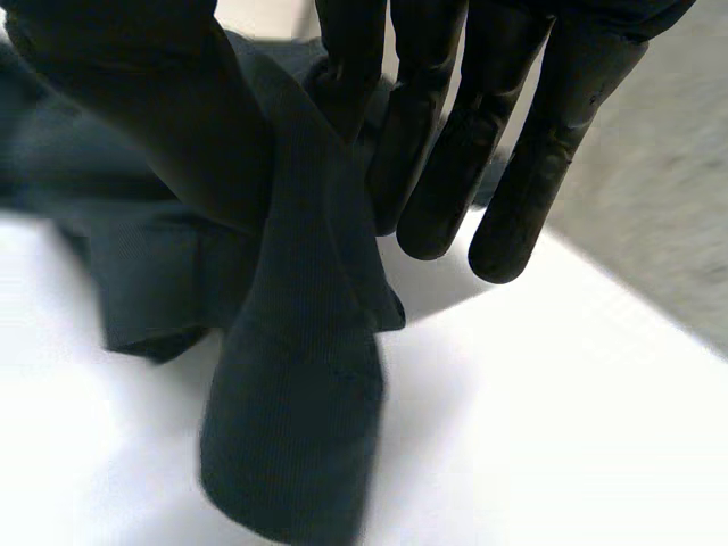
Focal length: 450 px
Is the separation between point x=683, y=92 and the camera under 80 centimetres? Answer yes or no.
Answer:
yes
Check: point x=689, y=386 nearer than 90 centimetres to camera? Answer yes or no.
Answer:
yes
Tell me how far into the scene point x=673, y=309 sits, measured from the camera. (Unit: centimetres)
Answer:
54.1 centimetres
Tell me how far into the scene point x=638, y=160 sits, measured from the camera. (Unit: centimetres)
Answer:
53.9 centimetres
How far from the camera would you say point x=603, y=152 is? (Unit: centimetres)
Answer:
56.3 centimetres
Checking: how far is point x=712, y=189 from my camera right now? (Unit: centimetres)
Answer:
49.8 centimetres
Camera distance of point x=716, y=200? (Unit: centimetres)
Answer:
49.8 centimetres
